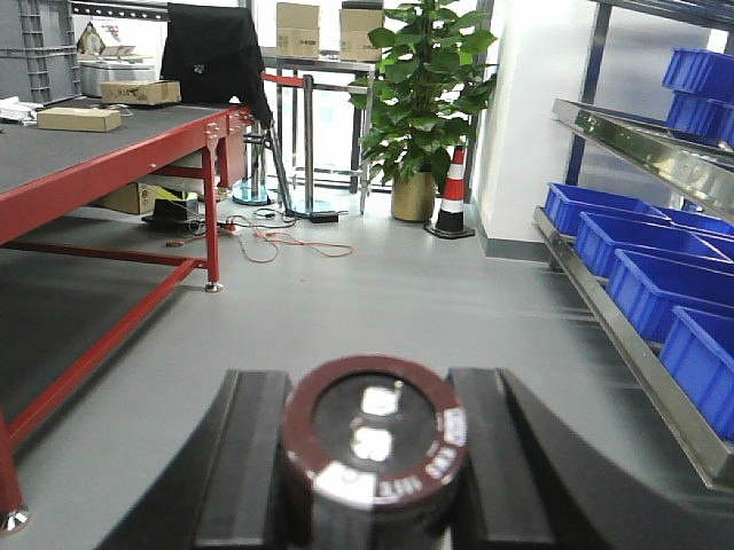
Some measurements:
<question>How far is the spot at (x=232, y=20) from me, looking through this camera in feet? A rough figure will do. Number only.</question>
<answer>8</answer>
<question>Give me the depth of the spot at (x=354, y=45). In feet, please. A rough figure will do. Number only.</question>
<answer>11</answer>
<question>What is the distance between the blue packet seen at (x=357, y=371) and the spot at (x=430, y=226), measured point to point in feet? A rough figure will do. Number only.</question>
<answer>Not visible.</answer>
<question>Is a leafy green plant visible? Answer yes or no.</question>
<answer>Yes.</answer>
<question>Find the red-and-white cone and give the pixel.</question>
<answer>(x=453, y=190)</answer>
